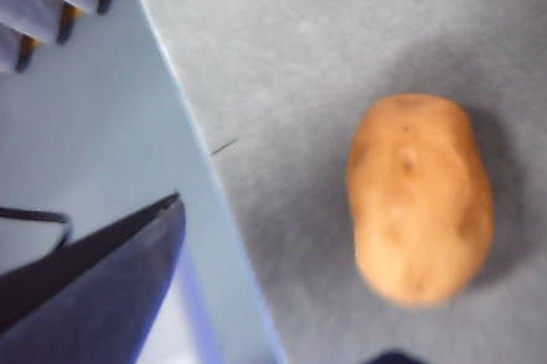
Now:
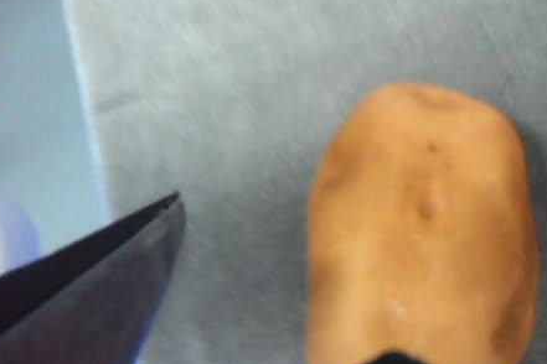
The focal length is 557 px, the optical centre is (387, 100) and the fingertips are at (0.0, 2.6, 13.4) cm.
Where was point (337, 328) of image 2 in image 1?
[369, 241]
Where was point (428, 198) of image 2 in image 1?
[407, 157]
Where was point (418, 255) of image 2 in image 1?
[406, 190]
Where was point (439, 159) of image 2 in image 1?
[410, 134]
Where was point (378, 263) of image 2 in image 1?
[384, 199]
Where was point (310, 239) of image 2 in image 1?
[349, 198]
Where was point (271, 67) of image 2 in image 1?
[316, 103]
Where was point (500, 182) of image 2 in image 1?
[448, 140]
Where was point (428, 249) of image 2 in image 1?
[411, 185]
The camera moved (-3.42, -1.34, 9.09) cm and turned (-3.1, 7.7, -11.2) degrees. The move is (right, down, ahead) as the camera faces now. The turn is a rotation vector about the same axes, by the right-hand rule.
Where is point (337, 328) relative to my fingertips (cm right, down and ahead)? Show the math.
Same point in image 1: (369, 241)
Lens distortion: small
Corrected for the turn = (369, 241) rotated by (3.1, -7.7, 11.2) degrees = (270, 198)
Parallax in y = 198 − 328 = -130 px
Pixels from centre = 198 − 100 = 98 px
Depth = (focal length × move down − pixels from centre × move ahead) / parallax = (557 × (-1.34) − 98 × 9.09) / (-130) = (-746.38 − 890.82) / (-130) = -1637.2 / (-130) = 12.6 cm
Right of the camera = (x − centre x) × depth / focal length = (337 − 387) × 12.6 / 557 = -1.1 cm
Down from the camera = (y − centre y) × depth / focal length = (328 − 100) × 12.6 / 557 = 5.2 cm
Offset = (right, down, depth) − fingertips = (-1.1, 5.2, 12.6) − (0.0, 2.6, 13.4) = (-1.1, 2.6, -0.8) cm
Is that point where the fingertips would close? no
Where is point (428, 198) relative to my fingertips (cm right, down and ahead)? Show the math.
Same point in image 1: (407, 157)
Lens distortion: small
Corrected for the turn = (407, 157) rotated by (3.1, -7.7, 11.2) degrees = (324, 123)
Parallax in x = 324 − 428 = -104 px
Pixels from centre = 324 − 387 = -63 px
Depth = (focal length × move right − pixels from centre × move ahead) / parallax = (557 × (-3.42) − (-63) × 9.09) / (-104) = (-1904.94 − (-572.67)) / (-104) = -1332.27 / (-104) = 12.8 cm
Right of the camera = (x − centre x) × depth / focal length = (428 − 387) × 12.8 / 557 = 0.9 cm
Down from the camera = (y − centre y) × depth / focal length = (198 − 100) × 12.8 / 557 = 2.3 cm
Offset = (right, down, depth) − fingertips = (0.9, 2.3, 12.8) − (0.0, 2.6, 13.4) = (0.9, -0.3, -0.6) cm
Is that point where the fingertips would close? yes
